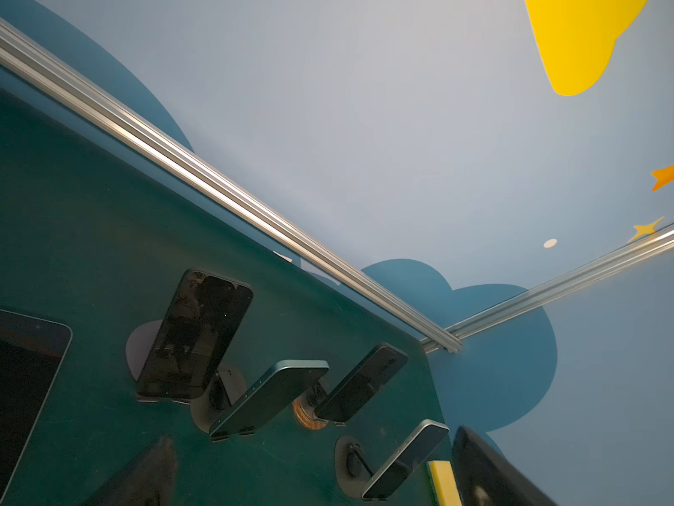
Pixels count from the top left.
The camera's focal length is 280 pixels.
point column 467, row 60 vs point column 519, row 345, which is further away point column 519, row 345
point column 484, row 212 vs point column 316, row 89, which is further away point column 484, row 212
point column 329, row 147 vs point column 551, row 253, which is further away point column 551, row 253
